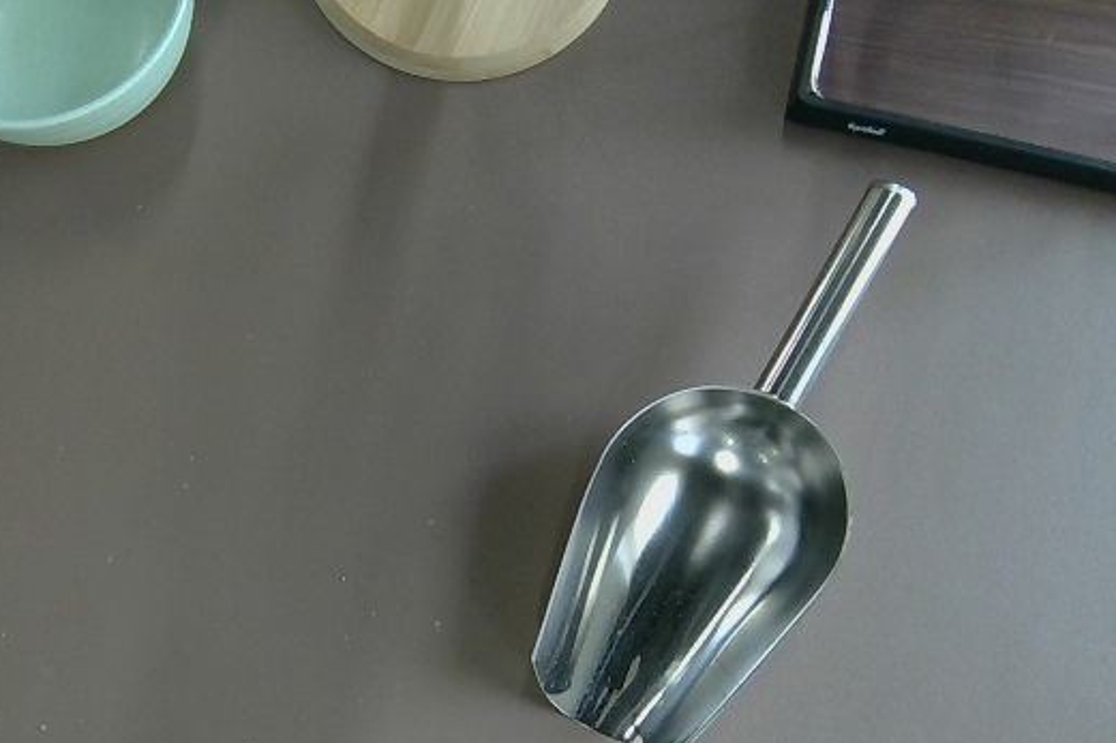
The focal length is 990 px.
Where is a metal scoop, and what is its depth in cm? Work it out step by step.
Position in the image: (710, 534)
Edge pixels: (606, 732), (880, 185)
Size in pixels = sqrt((880 - 606)^2 + (732 - 185)^2) = 612 px
Physical size ≈ 23.5 cm
Depth = focal length * physical size / size in pixels = 990 * 23.5 / 612 = 38.0 cm
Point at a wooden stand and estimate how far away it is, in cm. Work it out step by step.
Position in the image: (433, 20)
Edge pixels: (333, 23), (592, 23)
Size in pixels = 592 - 333 = 259 px
Physical size ≈ 11.5 cm
Depth = focal length * physical size / size in pixels = 990 * 11.5 / 259 = 44.0 cm
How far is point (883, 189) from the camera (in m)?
0.37
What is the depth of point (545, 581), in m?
0.41
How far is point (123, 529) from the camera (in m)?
0.42
